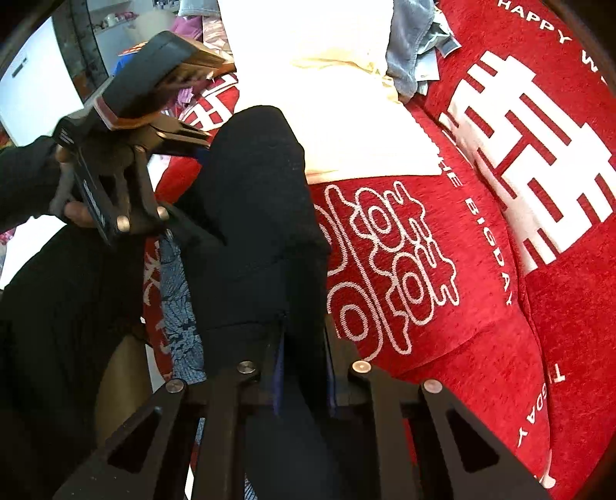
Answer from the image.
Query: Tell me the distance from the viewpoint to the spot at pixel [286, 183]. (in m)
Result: 0.105 m.
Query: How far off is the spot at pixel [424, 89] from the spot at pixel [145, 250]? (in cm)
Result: 57.6 cm.
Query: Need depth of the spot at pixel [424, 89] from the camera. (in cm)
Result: 35.7 cm.
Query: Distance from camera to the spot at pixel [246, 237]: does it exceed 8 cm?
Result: Yes.
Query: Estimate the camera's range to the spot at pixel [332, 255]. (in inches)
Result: 8.7 in.
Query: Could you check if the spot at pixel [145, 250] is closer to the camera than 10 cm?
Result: No.
